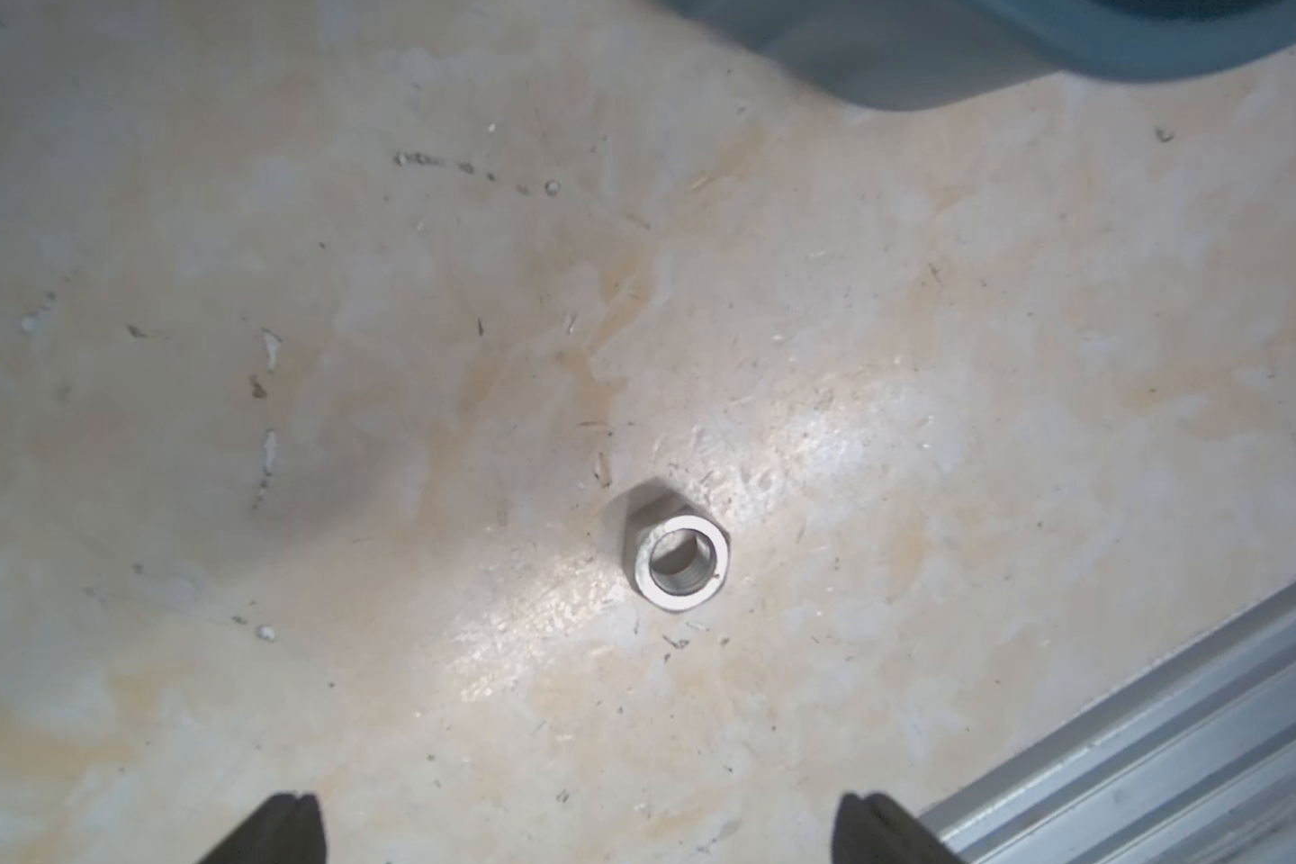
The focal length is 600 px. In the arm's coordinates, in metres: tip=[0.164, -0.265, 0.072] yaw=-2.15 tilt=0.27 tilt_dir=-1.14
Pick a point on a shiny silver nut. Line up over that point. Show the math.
Shiny silver nut: at (675, 543)
Where the gripper would land: (525, 616)
Gap right in the picture ≈ 0.037 m
Gap up in the picture ≈ 0.020 m
Picture right, in the arm's axes = (cos(yaw), sin(yaw)) = (cos(-2.15), sin(-2.15)) = (-0.547, -0.837)
Picture up, in the arm's axes = (-sin(yaw), cos(yaw)) = (0.837, -0.547)
Move = gap right × picture right + gap up × picture up = 0.037 × (-0.547, -0.837) + 0.020 × (0.837, -0.547) = (-0.003, -0.042) m
Goal = tip + move = (0.164, -0.265) + (-0.003, -0.042) = (0.161, -0.307) m
Length of the move = √((-0.003)² + (-0.042)²) = 0.042 m
Lined up already (within 0.02 m)? 0.042 ≥ 0.02, so no
